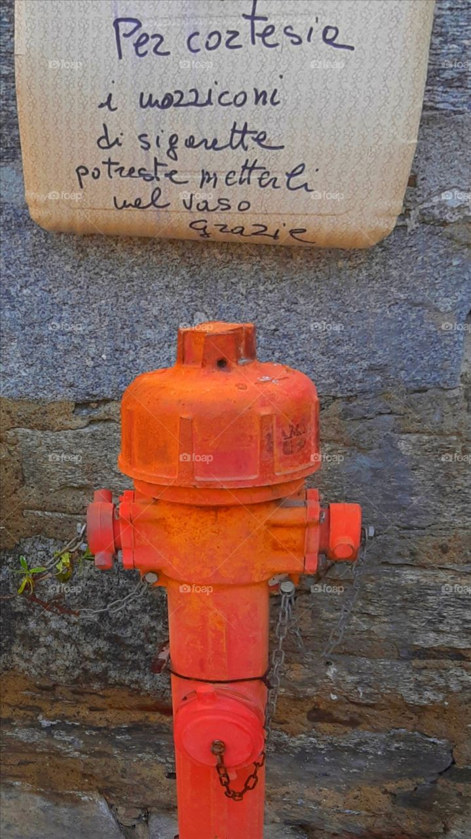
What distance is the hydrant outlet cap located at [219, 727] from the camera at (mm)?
Somewhere near 1372 mm.
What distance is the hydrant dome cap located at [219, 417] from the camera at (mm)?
Somewhere near 1266 mm.
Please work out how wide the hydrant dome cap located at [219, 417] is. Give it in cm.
About 22.6 cm, judging by the image.
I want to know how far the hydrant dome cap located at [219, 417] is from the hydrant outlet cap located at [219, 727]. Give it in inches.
Straight line: 15.5 in.
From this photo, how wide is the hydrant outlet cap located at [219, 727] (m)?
I'd say 0.112 m.
